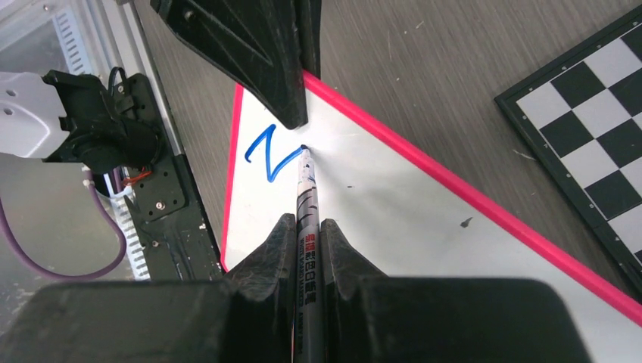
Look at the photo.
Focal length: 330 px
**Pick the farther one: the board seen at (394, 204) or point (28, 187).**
Point (28, 187).

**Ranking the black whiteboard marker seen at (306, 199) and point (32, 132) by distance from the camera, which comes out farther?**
My answer is point (32, 132).

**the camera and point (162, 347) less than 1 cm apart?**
Nope.

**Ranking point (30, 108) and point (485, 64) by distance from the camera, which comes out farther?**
Point (485, 64), by depth.

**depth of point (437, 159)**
Its depth is about 36.7 cm.

